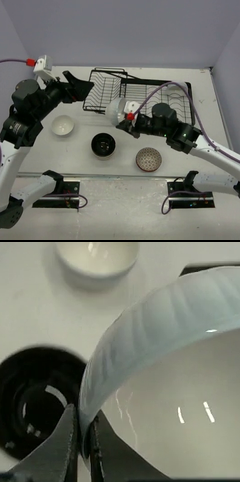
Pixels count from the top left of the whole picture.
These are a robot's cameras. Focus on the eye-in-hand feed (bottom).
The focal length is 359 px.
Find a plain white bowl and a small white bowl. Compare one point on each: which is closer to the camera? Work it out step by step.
Plain white bowl: at (227, 384), depth ≈ 18.7 cm
Small white bowl: at (97, 245), depth ≈ 52.5 cm
Compare the depths: 18.7 < 52.5
Closer: plain white bowl
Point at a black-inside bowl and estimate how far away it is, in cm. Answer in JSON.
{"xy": [29, 411], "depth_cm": 36.3}
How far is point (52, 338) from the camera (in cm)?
48.2
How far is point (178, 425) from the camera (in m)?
0.188
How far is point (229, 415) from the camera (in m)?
0.189
